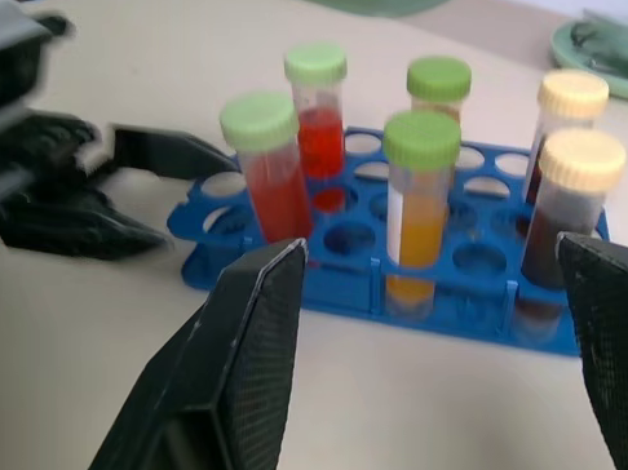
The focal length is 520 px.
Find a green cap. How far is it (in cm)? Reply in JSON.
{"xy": [421, 140], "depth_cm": 22.0}
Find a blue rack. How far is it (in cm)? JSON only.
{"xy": [487, 301], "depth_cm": 27.2}
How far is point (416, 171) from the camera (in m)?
0.22
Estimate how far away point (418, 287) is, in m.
0.27
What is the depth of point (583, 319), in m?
0.09
